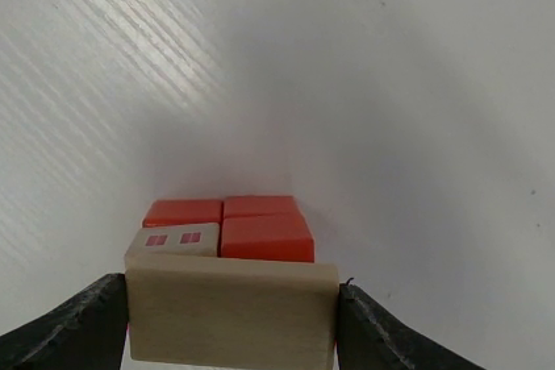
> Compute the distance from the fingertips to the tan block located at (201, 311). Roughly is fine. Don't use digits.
ten millimetres
